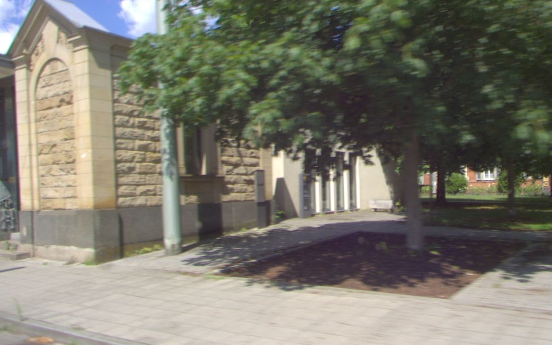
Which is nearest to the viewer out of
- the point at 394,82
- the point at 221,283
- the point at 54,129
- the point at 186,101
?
the point at 394,82

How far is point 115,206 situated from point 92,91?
2246 millimetres

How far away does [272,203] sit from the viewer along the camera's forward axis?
14.2 meters

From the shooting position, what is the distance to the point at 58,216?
10911 millimetres

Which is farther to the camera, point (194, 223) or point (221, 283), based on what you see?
point (194, 223)

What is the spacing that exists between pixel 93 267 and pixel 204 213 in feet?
10.2

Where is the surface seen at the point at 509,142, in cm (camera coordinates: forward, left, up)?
(591, -304, 38)

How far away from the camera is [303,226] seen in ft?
45.7

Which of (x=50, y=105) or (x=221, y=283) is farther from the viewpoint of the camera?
(x=50, y=105)

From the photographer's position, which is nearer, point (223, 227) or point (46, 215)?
point (46, 215)

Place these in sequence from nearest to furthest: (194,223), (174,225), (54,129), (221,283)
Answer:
(221,283)
(174,225)
(54,129)
(194,223)

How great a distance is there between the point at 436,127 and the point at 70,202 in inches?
308

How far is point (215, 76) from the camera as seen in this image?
567 cm

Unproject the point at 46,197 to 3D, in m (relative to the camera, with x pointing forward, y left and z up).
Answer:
(11.37, 4.98, -0.56)

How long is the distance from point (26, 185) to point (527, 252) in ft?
35.9

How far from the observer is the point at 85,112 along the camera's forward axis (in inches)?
402

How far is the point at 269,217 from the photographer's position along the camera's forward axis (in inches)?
553

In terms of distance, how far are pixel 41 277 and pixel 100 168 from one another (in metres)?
2.27

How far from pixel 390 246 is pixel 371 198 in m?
11.1

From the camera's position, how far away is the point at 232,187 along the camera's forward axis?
13077 mm

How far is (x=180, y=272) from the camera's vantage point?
28.3ft

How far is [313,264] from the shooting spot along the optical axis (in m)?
8.43

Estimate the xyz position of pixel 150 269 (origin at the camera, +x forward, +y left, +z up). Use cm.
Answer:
(914, 227, -173)
